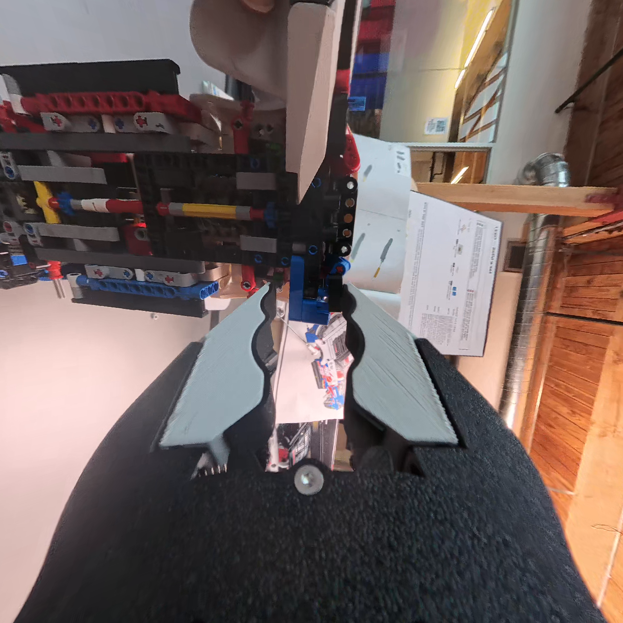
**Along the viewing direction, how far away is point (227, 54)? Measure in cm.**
10.4 cm.

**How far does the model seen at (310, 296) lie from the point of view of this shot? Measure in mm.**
147 mm.

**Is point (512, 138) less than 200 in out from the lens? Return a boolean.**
True

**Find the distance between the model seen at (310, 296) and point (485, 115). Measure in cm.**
483.0 cm.

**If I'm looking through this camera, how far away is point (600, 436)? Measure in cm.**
235.6 cm.

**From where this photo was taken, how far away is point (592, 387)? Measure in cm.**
277.7 cm.

